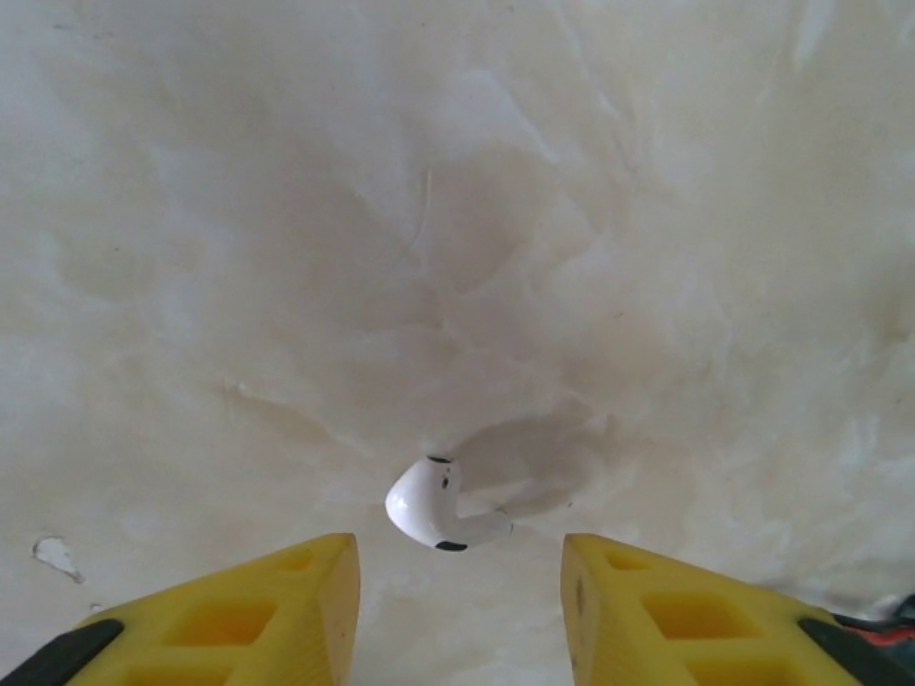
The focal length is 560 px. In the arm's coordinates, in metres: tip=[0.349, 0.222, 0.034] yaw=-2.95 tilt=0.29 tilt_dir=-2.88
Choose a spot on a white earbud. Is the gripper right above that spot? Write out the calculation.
White earbud: at (421, 503)
Spot straight below the gripper: (435, 496)
Error right in the image ≈ -0.003 m
Error up in the image ≈ 0.000 m
Image right, in the arm's axes = (cos(yaw), sin(yaw)) = (cos(-2.95), sin(-2.95)) = (-0.982, -0.190)
Image up, in the arm's axes = (-sin(yaw), cos(yaw)) = (0.190, -0.982)
Move = error right · image right + error up · image up = -0.003 · (-0.982, -0.190) + 0.000 · (0.190, -0.982) = (0.003, 0.001) m
Target = tip + move = (0.349, 0.222) + (0.003, 0.001) = (0.352, 0.223) m
Distance to move = √(0.003² + 0.001²) = 0.003 m
Lined up (within 0.02 m)? 0.003 < 0.02, so yes
